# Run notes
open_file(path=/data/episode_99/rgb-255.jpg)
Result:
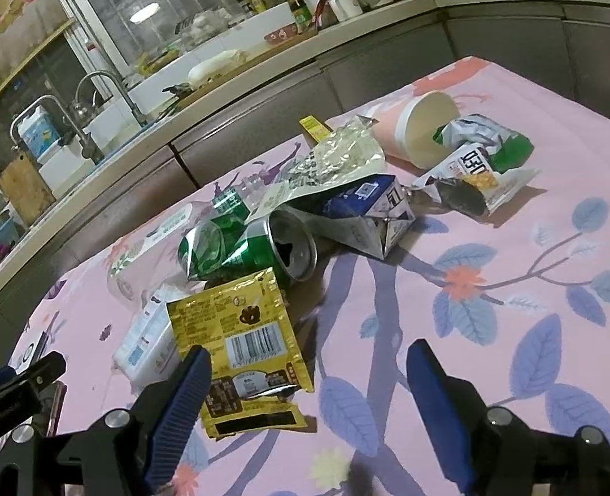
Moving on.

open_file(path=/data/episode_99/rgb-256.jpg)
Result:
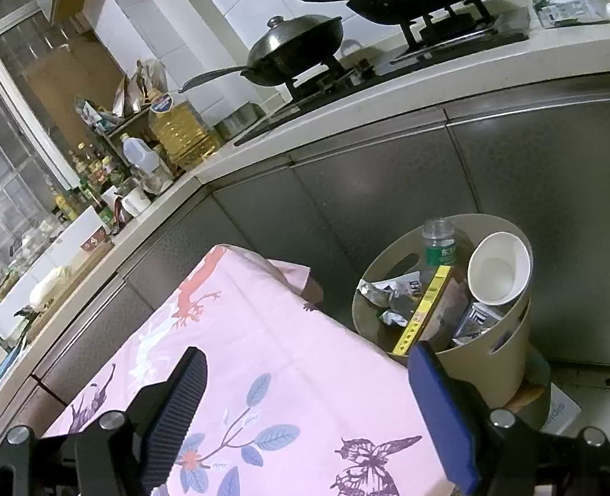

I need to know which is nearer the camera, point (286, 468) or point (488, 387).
point (286, 468)

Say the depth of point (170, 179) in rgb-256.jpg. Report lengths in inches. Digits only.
45.1

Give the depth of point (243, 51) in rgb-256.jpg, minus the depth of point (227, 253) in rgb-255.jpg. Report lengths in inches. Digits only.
36.0

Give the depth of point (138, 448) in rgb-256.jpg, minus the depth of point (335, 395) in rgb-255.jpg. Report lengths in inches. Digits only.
-5.3

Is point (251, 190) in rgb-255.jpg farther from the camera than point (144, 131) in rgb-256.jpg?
no

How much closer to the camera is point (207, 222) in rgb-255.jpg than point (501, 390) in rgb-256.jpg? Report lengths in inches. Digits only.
2.4

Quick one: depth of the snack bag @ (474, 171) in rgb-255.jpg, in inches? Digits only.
9.3

